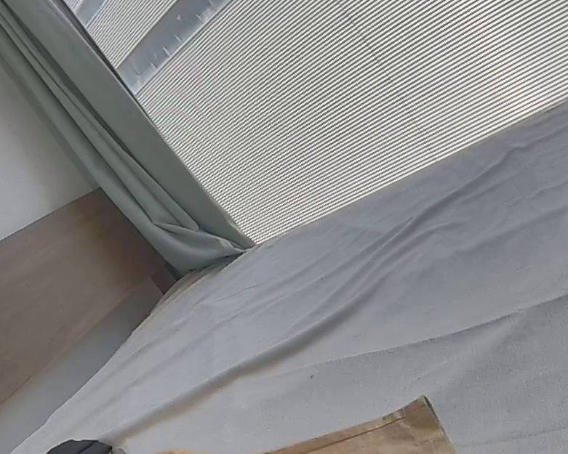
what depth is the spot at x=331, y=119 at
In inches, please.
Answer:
44.7
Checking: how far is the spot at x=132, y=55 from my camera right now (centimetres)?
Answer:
121.2
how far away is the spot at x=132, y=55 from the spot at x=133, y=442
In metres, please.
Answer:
1.234
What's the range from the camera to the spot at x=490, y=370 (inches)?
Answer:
12.8
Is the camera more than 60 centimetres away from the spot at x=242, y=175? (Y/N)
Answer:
Y.
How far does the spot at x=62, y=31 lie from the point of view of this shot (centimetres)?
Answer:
106.4
